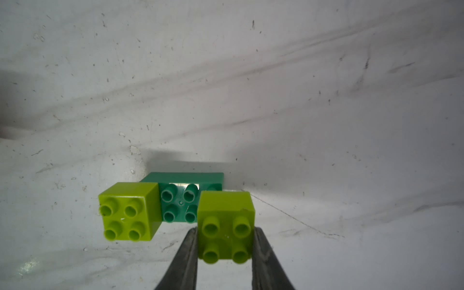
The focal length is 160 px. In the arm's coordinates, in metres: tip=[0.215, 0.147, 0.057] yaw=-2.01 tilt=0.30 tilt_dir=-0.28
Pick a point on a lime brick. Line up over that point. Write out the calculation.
Lime brick: pixel (225, 211)
Where the gripper would land: (228, 237)
Offset right in the picture: about 0.000 m
Offset up in the picture: about 0.020 m
Picture right, in the arm's axes = (cos(yaw), sin(yaw)) = (cos(-2.01), sin(-2.01)) = (-0.425, -0.905)
Picture up, in the arm's axes = (-sin(yaw), cos(yaw)) = (0.905, -0.425)
Move = offset right * picture right + offset up * picture up = 0.000 * (-0.425, -0.905) + 0.020 * (0.905, -0.425) = (0.018, -0.009) m
Target = tip + move = (0.215, 0.147) + (0.018, -0.009) = (0.233, 0.138) m
Length of the move = sqrt(0.018^2 + (-0.009)^2) = 0.02012 m
Lined up before the move (within 0.02 m)? 0.02012 >= 0.02, so no
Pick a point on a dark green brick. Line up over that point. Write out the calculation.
Dark green brick: pixel (175, 208)
Where the gripper would land: (228, 237)
Offset right in the picture: about -0.040 m
Offset up in the picture: about 0.002 m
Picture right, in the arm's axes = (cos(yaw), sin(yaw)) = (cos(-2.01), sin(-2.01)) = (-0.425, -0.905)
Picture up, in the arm's axes = (-sin(yaw), cos(yaw)) = (0.905, -0.425)
Move = offset right * picture right + offset up * picture up = -0.040 * (-0.425, -0.905) + 0.002 * (0.905, -0.425) = (0.019, 0.035) m
Target = tip + move = (0.215, 0.147) + (0.019, 0.035) = (0.234, 0.182) m
Length of the move = sqrt(0.019^2 + 0.035^2) = 0.040 m
Lined up before the move (within 0.02 m)? 0.040 >= 0.02, so no
